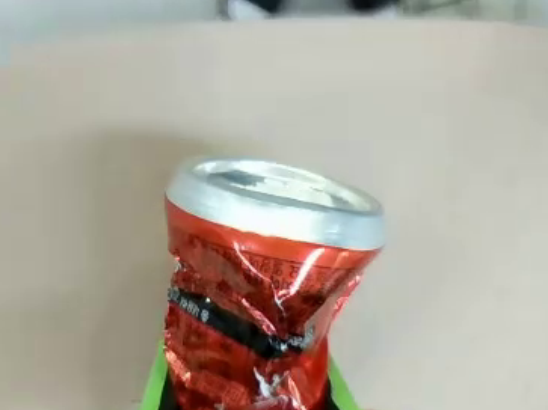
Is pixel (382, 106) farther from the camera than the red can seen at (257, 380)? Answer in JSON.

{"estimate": true}

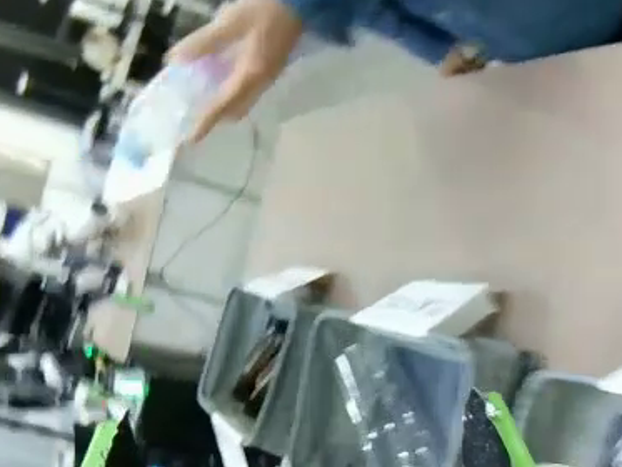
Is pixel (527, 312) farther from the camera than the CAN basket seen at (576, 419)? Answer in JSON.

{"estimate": true}

